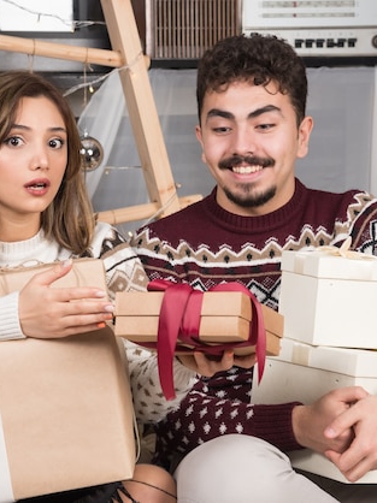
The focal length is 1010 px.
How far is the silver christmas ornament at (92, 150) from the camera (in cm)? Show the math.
Opposite edges: (86, 132), (91, 171)
Physical size ≈ 8.5 cm
Size in pixels = sqrt((91 - 86)^2 + (171 - 132)^2) = 39 px
Distance = focal length * physical size / size in pixels = 1010 * 8.5 / 39 = 220.1 cm
